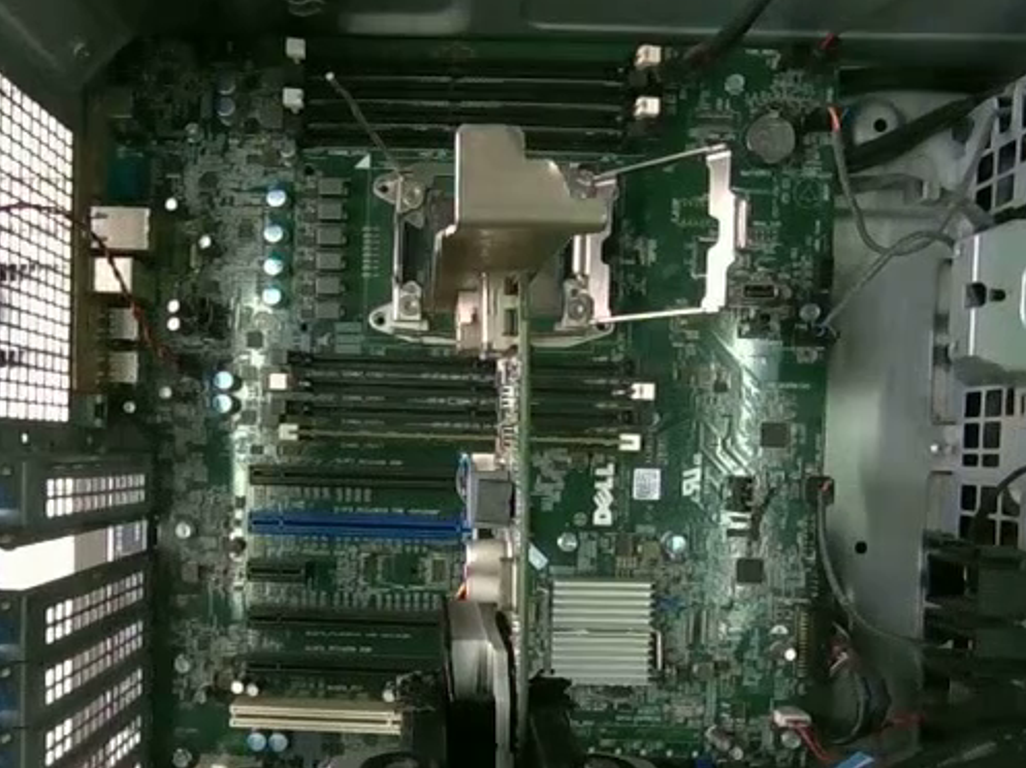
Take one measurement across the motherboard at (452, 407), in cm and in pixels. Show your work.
Real span ≈ 29.7 cm
Edges: (126, 407), (822, 407)
Apparent span = 822 − 126 = 696 px
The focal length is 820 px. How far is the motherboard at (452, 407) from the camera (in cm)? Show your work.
Distance = focal length × real span ÷ apparent span = 820 × 29.7 ÷ 696 = 35.0 cm
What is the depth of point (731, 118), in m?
0.341
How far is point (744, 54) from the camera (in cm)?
34.1
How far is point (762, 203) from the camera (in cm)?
34.2
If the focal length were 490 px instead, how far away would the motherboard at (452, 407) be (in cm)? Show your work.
Distance = focal length × real span ÷ apparent span = 490 × 29.7 ÷ 696 = 20.9 cm
